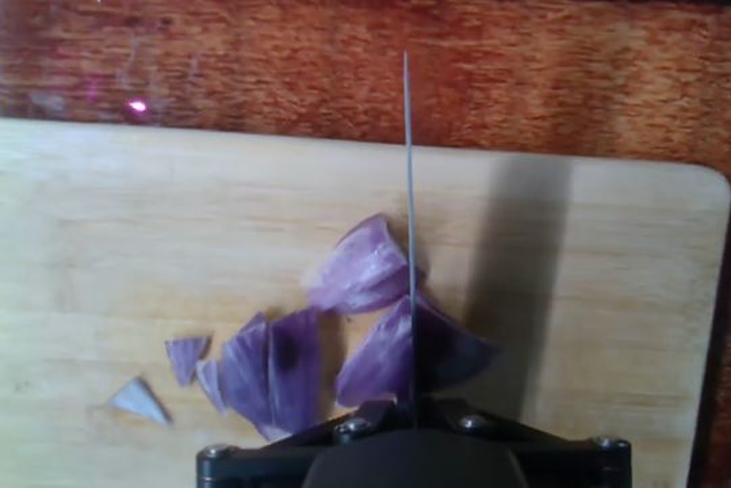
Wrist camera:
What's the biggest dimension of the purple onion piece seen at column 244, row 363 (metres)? 0.040
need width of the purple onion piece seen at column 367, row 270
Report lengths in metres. 0.031
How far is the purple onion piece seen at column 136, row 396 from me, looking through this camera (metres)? 0.265
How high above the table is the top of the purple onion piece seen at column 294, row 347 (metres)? 0.032
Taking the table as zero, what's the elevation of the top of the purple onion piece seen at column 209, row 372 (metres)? 0.024
